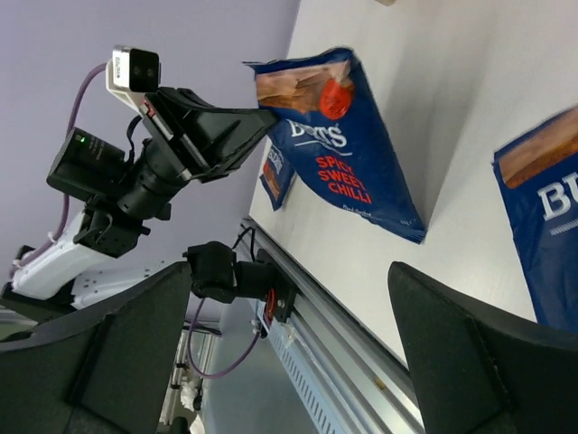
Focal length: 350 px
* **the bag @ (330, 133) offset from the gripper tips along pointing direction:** 15.4 centimeters.
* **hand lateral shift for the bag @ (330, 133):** 3.2 centimeters right.
